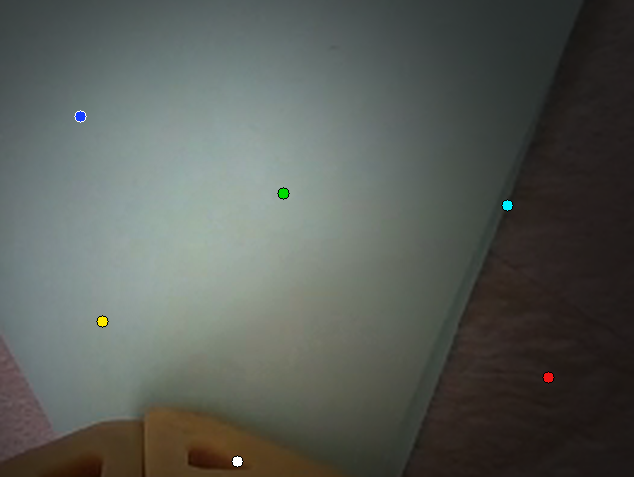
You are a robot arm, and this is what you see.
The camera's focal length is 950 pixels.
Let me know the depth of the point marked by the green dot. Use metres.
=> 0.080 meters.
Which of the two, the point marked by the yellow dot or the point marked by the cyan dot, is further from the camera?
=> The point marked by the yellow dot.
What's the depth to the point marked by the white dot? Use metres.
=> 0.084 meters.
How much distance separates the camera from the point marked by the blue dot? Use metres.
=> 0.087 meters.
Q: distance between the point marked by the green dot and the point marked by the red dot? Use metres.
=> 0.024 meters.
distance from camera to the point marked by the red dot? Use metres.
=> 0.076 meters.
